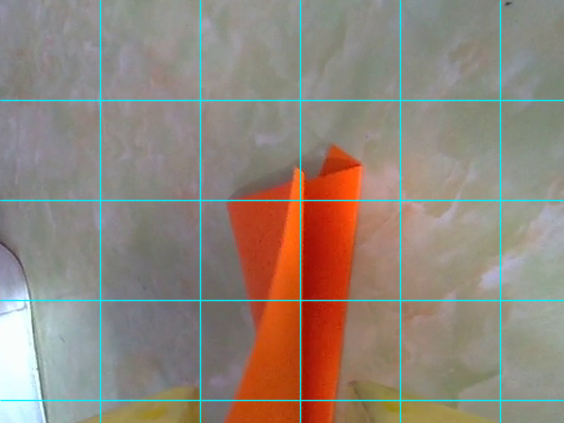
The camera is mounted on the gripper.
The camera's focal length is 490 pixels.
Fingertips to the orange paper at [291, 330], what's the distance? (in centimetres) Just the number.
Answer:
7.2
